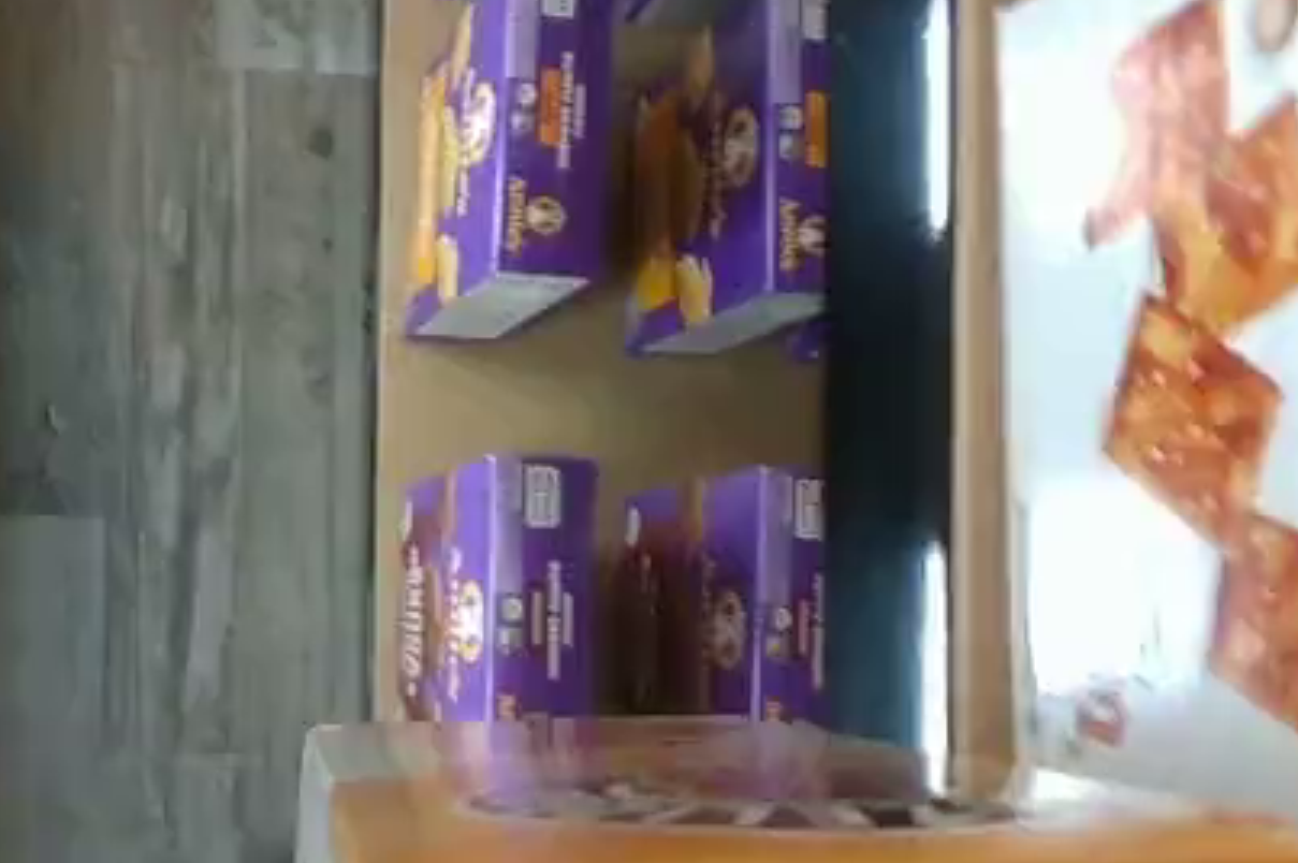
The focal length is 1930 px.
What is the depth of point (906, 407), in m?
0.39
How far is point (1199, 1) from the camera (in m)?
0.30
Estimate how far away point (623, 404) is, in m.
1.02
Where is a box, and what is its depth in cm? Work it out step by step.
Location: (729, 143)
Edges: (727, 14), (727, 346)
Apparent size = 346 − 14 = 332 px
True size ≈ 15.3 cm
Depth = focal length × true size / apparent size = 1930 × 15.3 / 332 = 88.9 cm
